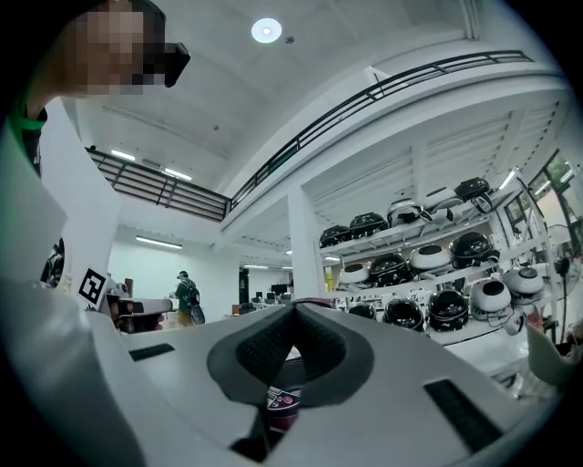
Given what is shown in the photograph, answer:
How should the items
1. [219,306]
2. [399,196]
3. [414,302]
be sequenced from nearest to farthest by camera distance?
[414,302] < [399,196] < [219,306]

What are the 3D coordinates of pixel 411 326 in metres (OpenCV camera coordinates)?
(0.869, 0.666, 0.736)

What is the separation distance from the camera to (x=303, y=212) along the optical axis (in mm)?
1479

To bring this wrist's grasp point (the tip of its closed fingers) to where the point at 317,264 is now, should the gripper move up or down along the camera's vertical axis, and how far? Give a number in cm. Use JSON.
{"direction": "down", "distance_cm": 22.4}

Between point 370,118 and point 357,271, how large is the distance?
1505mm

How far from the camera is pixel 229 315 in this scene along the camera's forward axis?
385.8cm

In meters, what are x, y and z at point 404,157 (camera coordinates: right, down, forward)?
(1.478, -1.069, 1.410)

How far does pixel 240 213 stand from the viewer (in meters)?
2.612

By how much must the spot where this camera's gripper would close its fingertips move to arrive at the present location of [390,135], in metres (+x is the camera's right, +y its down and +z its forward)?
(0.873, -0.974, 0.830)

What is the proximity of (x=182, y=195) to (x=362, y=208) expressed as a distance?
409.8 centimetres

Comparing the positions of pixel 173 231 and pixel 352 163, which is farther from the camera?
pixel 173 231

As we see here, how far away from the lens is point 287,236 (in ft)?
12.691

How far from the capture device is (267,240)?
4072 mm

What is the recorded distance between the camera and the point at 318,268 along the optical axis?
52.00 inches

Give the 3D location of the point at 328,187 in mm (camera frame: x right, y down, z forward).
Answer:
(515, -759, 2021)

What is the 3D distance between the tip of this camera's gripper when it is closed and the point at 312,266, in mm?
1251

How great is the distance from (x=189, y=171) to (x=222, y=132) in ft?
7.646

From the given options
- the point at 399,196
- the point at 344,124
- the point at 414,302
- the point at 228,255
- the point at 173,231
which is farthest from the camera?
the point at 228,255

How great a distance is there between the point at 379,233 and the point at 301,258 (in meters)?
0.751

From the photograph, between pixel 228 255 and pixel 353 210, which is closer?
pixel 353 210

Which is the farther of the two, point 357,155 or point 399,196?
point 399,196

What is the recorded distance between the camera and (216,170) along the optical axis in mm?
4714

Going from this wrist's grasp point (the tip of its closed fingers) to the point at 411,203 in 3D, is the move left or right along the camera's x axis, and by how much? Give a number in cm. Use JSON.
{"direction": "right", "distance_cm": 92.1}

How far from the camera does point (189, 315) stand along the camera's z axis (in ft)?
7.132

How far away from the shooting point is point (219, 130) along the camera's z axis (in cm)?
334.3

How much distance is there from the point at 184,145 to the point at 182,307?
4.955 meters

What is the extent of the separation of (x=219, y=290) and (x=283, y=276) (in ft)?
12.309
